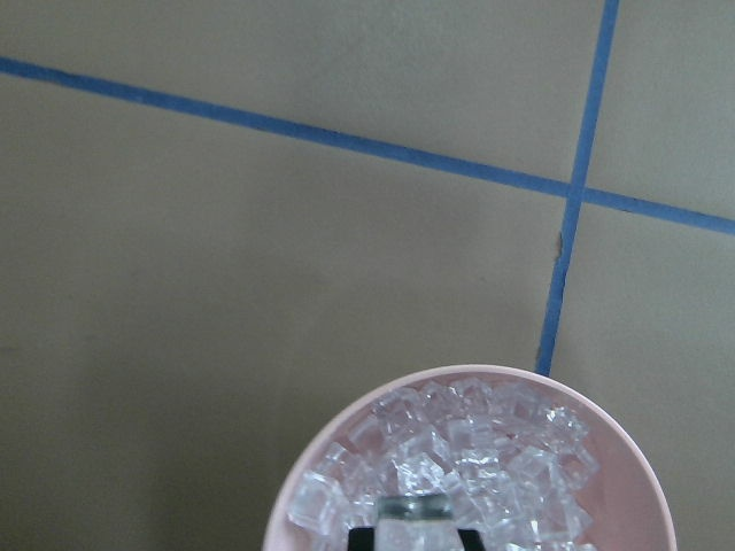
Along the camera's viewing axis, the surface at (371, 364) is 13.6 inches out.
The camera sees the surface at (531, 444) at a depth of 11.5 inches.
The scene depth at the surface at (37, 318) is 13.0 inches.
The scene depth at the surface at (198, 424) is 13.2 inches.
Along the camera's viewing axis, the surface at (146, 395) is 13.2 inches out.
The distance from the camera to the surface at (454, 255) is 13.8 inches.
The surface at (248, 55) sits 13.5 inches from the camera.
A string stretched from the surface at (531, 444) to the surface at (248, 55) would measure 11.5 inches.
